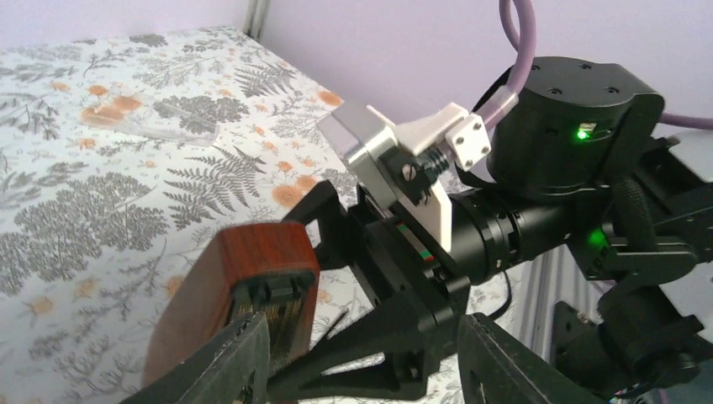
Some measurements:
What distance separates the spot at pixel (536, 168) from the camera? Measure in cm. 18.7 centimetres
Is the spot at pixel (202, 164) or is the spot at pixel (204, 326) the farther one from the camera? the spot at pixel (202, 164)
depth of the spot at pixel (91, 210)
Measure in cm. 34.0 centimetres
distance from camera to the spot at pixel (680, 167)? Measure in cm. 21.7 centimetres
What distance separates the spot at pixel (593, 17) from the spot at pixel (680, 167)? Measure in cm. 41.6 centimetres
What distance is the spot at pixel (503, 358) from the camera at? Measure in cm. 6.8 centimetres
